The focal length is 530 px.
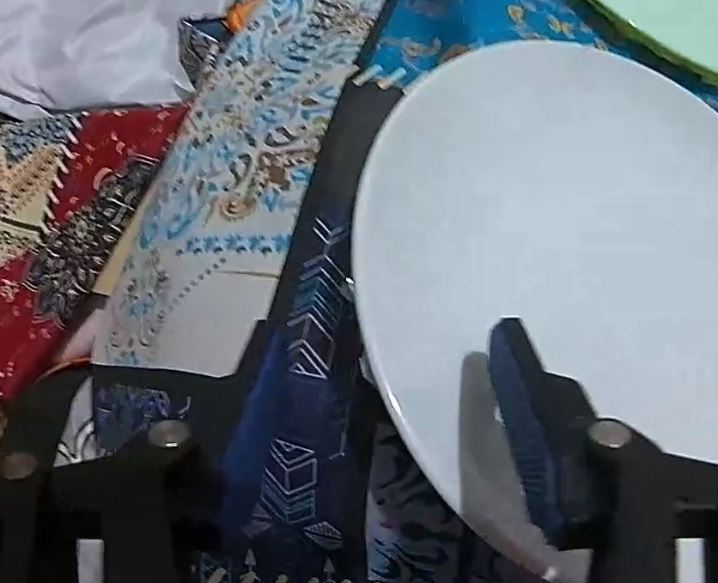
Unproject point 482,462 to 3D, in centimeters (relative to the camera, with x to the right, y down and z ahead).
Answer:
(2.6, 3.8, 11.0)

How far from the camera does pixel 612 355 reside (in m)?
0.139

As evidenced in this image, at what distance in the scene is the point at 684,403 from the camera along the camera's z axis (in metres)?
0.137

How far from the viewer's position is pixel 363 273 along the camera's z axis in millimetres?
123

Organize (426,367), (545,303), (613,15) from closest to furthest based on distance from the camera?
(426,367) → (545,303) → (613,15)

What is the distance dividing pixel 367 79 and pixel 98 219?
0.168 metres

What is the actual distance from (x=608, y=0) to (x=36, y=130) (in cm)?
36.1

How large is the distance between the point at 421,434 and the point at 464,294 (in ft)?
0.129

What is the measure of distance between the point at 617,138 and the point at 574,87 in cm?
2.4

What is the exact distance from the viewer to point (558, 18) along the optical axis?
20.3 cm

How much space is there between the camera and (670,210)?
0.163 meters

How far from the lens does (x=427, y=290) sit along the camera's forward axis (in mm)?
127

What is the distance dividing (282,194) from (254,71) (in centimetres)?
9.4

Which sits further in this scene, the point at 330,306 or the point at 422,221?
the point at 330,306

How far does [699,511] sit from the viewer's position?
64 mm

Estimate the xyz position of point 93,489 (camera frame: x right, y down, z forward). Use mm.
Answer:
(-41, 32, 70)

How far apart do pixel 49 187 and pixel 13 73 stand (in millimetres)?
168

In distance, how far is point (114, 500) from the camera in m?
0.067

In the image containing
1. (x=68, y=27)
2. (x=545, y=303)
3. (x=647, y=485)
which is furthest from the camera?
(x=68, y=27)

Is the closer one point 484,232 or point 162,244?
point 484,232

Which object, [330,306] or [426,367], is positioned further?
[330,306]

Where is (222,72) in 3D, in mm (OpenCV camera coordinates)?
(-71, -108, 244)

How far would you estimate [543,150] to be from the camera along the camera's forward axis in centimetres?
15.8
